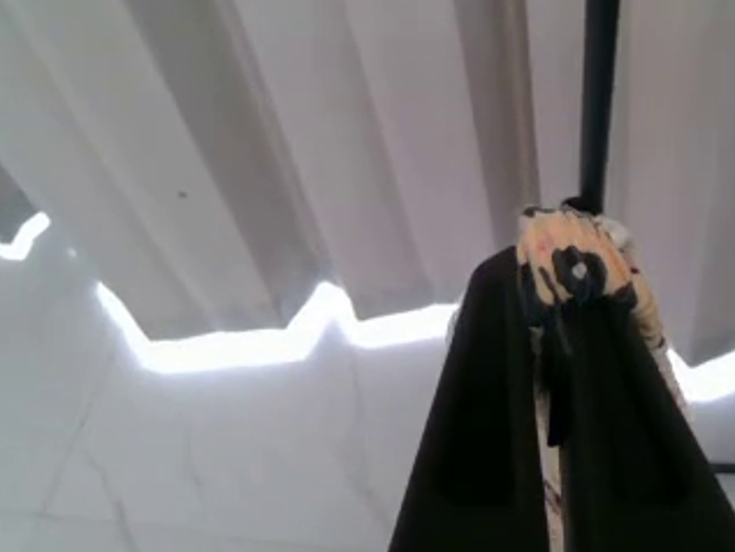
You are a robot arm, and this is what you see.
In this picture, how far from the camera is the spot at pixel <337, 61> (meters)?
0.99
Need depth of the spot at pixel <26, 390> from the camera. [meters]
1.48
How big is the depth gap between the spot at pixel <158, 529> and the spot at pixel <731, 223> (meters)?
0.25
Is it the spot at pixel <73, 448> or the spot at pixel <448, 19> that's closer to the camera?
spot at pixel <448, 19>
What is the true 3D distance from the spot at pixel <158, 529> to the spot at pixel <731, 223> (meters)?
1.02
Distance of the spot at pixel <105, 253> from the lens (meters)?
1.36
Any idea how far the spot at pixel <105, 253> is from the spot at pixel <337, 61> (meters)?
0.60
